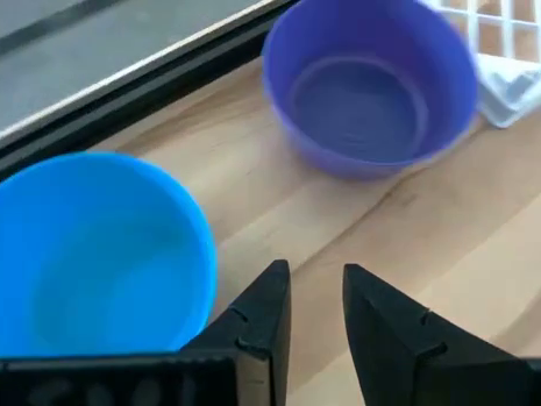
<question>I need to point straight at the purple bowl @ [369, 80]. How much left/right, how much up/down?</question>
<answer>right 1.8 inches / up 2.1 inches</answer>
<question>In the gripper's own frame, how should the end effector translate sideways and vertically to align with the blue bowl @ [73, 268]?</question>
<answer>left 4.9 inches / down 1.6 inches</answer>
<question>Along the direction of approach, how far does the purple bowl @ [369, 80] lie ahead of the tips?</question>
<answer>around 6.8 inches</answer>
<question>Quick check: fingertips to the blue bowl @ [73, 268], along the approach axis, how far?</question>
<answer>around 3.3 inches</answer>
